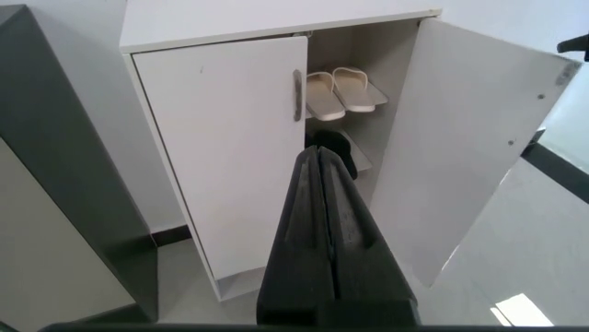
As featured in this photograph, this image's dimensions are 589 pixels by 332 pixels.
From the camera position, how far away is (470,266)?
1.038 metres

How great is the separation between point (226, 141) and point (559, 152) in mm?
1623

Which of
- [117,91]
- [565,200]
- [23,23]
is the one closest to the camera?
[23,23]

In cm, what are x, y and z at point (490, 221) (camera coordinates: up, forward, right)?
(-20.0, 115.4, 76.3)

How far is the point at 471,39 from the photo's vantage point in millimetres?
568

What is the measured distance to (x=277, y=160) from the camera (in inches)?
25.81

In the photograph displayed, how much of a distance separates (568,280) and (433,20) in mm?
1021

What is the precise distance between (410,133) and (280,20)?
44.9cm

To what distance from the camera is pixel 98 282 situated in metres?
0.701

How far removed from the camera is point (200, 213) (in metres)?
0.673

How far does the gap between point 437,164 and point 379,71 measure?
279 millimetres

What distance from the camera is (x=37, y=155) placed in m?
0.501

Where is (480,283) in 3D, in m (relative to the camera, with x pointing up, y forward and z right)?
(-0.381, 1.000, 0.628)

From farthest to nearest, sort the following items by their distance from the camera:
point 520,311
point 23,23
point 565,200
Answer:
point 565,200 → point 520,311 → point 23,23

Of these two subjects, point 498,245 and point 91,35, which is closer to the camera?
point 91,35

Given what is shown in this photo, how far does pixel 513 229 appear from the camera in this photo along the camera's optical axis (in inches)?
44.63

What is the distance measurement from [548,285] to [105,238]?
4.426 feet

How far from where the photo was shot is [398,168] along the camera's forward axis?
2.821ft

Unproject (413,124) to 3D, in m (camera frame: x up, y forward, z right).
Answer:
(0.114, 0.756, 0.302)

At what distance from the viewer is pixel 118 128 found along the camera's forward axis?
2.596 feet

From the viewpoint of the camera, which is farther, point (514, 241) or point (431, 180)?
point (514, 241)

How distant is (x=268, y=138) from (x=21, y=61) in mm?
450

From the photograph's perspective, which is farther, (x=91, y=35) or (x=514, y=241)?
(x=514, y=241)
